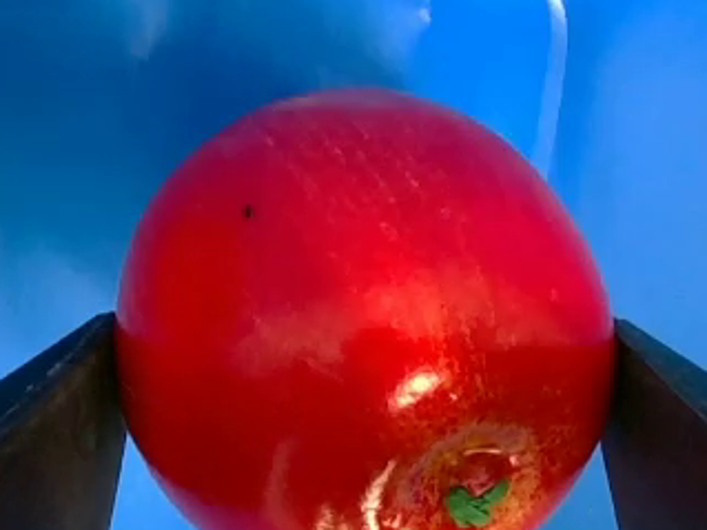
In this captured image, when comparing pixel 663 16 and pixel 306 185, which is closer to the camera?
pixel 306 185

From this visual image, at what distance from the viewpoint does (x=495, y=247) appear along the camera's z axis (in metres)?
0.108

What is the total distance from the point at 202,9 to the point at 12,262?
0.063 meters

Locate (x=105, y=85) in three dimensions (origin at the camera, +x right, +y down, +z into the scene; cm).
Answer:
(-4.8, -3.5, 16.7)

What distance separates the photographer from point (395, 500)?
105 mm

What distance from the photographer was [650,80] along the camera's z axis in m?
0.180

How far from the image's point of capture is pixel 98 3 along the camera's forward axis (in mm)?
161

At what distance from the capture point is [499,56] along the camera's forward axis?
0.631 ft

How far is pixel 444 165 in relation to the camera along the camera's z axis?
0.113 metres

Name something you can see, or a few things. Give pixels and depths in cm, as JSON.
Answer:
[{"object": "red fruit", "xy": [366, 333], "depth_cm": 10.1}]

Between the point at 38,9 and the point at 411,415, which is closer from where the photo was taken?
the point at 411,415

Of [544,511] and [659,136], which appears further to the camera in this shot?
[659,136]

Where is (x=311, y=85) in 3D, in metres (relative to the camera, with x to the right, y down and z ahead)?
(-0.009, -0.038, 0.181)

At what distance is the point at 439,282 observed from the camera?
10.4cm

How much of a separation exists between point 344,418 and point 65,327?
0.101 m

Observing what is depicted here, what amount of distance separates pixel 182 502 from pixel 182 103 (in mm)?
104

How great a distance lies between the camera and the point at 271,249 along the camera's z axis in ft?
0.347

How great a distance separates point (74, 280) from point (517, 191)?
0.337ft
